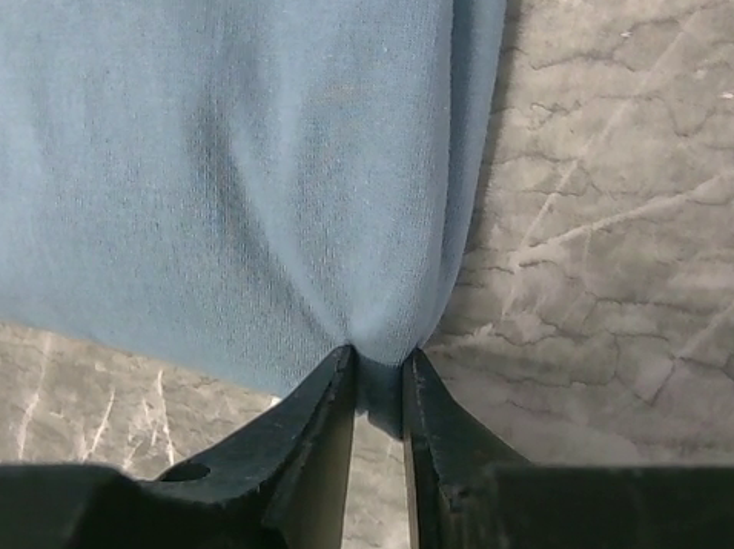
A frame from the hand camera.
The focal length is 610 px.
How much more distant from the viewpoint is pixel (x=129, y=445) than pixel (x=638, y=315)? 3.5 inches more distance.
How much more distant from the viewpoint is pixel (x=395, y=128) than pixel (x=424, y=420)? 1.1 inches more distance.
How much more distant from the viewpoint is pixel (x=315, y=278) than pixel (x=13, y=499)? 4.3 inches more distance.
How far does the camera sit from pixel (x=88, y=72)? About 6.0 inches.
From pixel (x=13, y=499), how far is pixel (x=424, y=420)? Around 2.7 inches.
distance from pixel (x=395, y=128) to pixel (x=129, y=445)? Roughly 6.0 inches.
